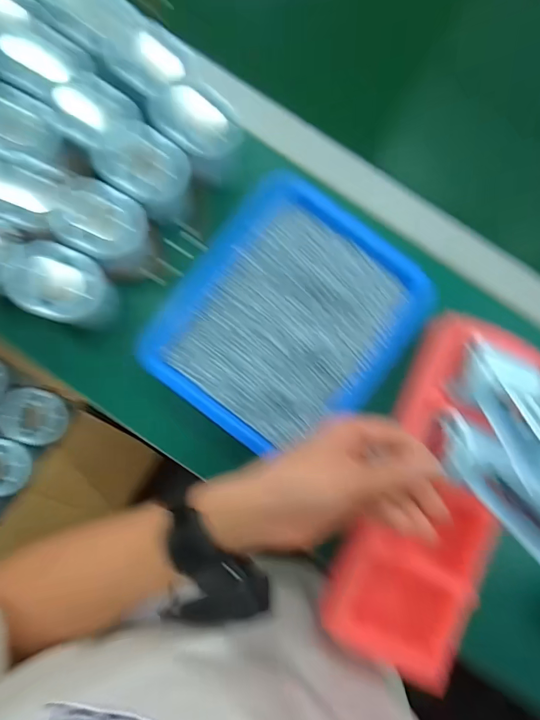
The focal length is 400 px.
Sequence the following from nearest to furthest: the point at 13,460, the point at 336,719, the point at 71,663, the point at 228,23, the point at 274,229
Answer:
the point at 71,663
the point at 336,719
the point at 274,229
the point at 13,460
the point at 228,23

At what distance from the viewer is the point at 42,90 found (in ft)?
1.09

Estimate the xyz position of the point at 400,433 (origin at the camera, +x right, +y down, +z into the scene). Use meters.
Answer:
(0.096, 0.054, 0.296)

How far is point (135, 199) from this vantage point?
32.8 cm

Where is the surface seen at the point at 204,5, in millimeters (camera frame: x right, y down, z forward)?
(-100, -543, 617)

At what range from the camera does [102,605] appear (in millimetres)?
311

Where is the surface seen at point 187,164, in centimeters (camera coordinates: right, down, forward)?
(-6.9, -16.3, 33.7)

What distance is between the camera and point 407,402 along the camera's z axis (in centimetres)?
35.2

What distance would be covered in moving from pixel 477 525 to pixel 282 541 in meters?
0.18

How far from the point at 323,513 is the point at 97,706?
0.15 metres

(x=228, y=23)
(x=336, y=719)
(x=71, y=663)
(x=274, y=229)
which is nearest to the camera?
(x=71, y=663)

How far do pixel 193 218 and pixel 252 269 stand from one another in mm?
78

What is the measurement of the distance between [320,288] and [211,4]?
0.56 meters

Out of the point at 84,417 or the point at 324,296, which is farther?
the point at 84,417

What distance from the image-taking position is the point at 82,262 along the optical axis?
1.044 feet

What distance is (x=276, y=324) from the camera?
0.37 m

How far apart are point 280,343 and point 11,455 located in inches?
11.87

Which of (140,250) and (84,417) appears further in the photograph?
(84,417)

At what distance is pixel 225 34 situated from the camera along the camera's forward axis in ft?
2.13

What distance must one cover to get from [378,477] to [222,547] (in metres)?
0.12

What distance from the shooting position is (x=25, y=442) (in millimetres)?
422

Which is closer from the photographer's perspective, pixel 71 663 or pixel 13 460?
pixel 71 663

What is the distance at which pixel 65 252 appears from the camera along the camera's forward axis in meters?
0.31
